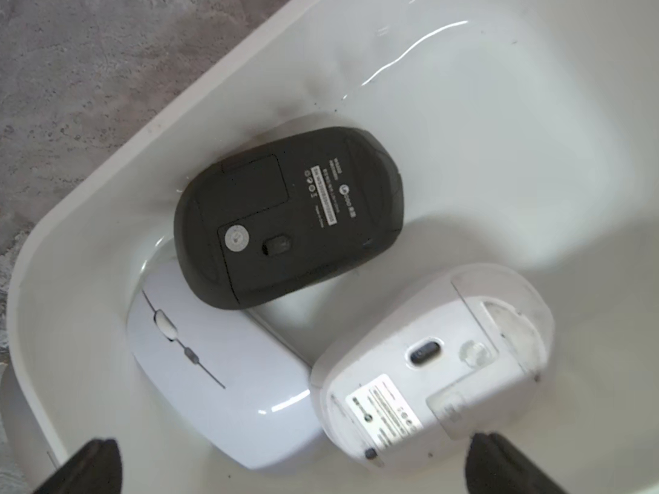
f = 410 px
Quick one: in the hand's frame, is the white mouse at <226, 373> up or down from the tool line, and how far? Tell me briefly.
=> Go 0.050 m down.
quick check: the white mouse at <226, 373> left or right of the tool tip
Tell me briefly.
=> It's left for the white mouse at <226, 373>.
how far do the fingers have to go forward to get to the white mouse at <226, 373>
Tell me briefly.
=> 0.069 m from the fingertips.
